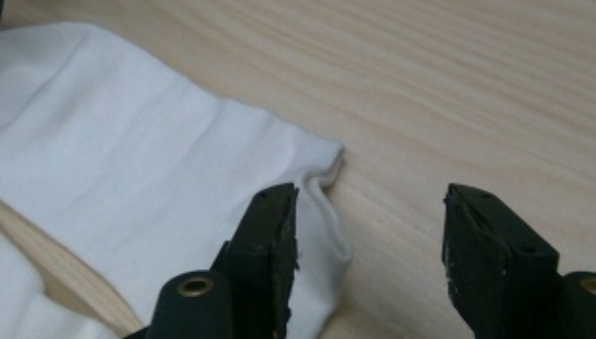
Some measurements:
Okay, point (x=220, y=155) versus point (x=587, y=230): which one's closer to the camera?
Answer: point (x=587, y=230)
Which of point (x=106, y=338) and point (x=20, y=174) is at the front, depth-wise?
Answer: point (x=106, y=338)
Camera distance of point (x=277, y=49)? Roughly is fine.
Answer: 19 cm
